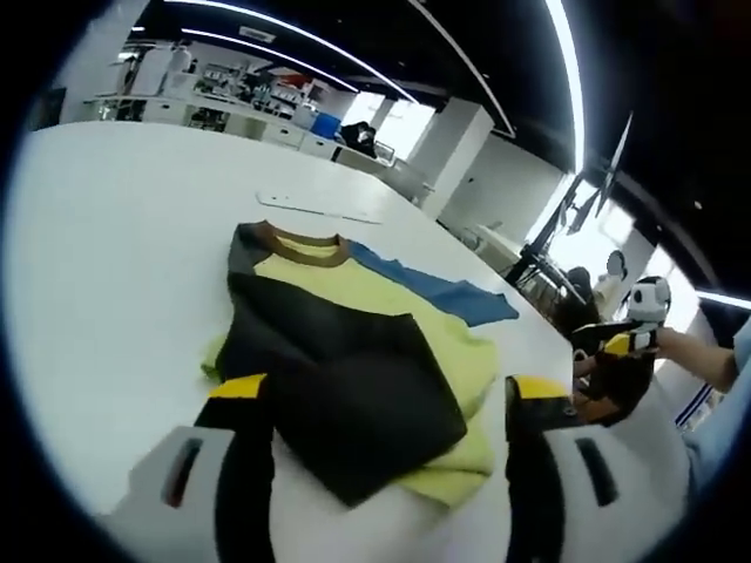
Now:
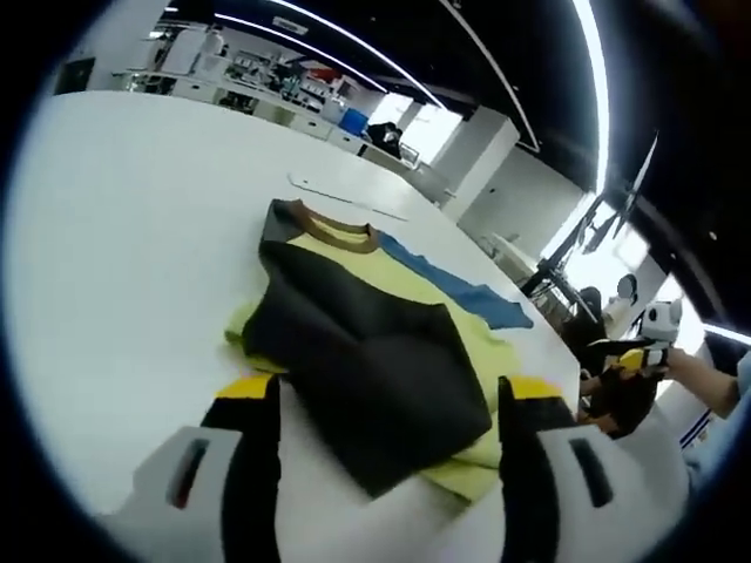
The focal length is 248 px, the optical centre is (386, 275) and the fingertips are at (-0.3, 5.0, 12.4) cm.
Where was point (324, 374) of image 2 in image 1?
[290, 399]
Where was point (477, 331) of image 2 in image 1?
[453, 332]
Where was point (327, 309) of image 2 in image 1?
[290, 336]
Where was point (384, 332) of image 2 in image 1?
[350, 351]
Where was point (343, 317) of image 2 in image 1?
[306, 342]
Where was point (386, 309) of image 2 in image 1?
[351, 326]
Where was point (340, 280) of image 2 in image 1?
[303, 306]
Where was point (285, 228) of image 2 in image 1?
[251, 253]
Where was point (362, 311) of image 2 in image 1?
[326, 333]
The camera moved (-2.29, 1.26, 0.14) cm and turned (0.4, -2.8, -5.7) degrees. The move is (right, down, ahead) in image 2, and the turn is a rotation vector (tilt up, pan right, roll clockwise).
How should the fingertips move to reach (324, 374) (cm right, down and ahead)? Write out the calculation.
In image 1: (290, 399)
Lens distortion: too large to triangulate
Depth by eye ≈ 12.1 cm
Right of the camera ≈ -3.3 cm
Down from the camera ≈ 5.2 cm
From the fingertips = (right, down, depth) - fingertips = (-3.3, 5.2, 12.1) - (-0.3, 5.0, 12.4) = (-3.0, 0.2, -0.3) cm
Between the fingers? maybe
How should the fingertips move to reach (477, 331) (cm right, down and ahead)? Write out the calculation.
In image 1: (453, 332)
Lens distortion: too large to triangulate
Depth by eye ≈ 30.9 cm
Right of the camera ≈ 12.0 cm
Down from the camera ≈ 7.4 cm
From the fingertips = (right, down, depth) - fingertips = (12.0, 7.4, 30.9) - (-0.3, 5.0, 12.4) = (12.3, 2.4, 18.5) cm
Between the fingers? no
